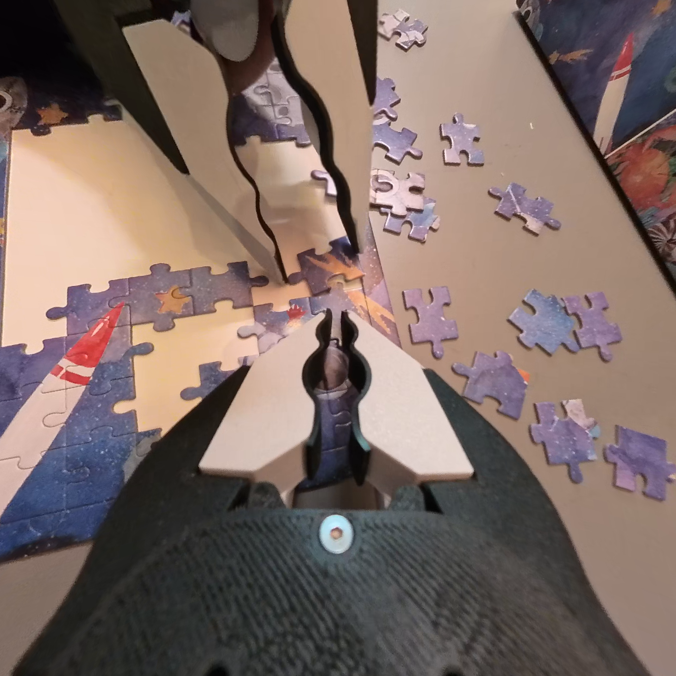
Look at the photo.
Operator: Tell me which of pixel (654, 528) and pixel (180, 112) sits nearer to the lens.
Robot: pixel (180, 112)
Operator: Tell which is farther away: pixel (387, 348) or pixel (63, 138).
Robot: pixel (63, 138)
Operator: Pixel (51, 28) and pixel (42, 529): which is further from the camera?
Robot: pixel (51, 28)
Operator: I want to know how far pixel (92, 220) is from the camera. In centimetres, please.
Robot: 16.2
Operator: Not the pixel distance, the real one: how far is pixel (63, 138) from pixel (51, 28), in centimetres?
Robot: 7.6
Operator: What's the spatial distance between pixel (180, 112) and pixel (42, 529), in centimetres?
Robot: 18.4
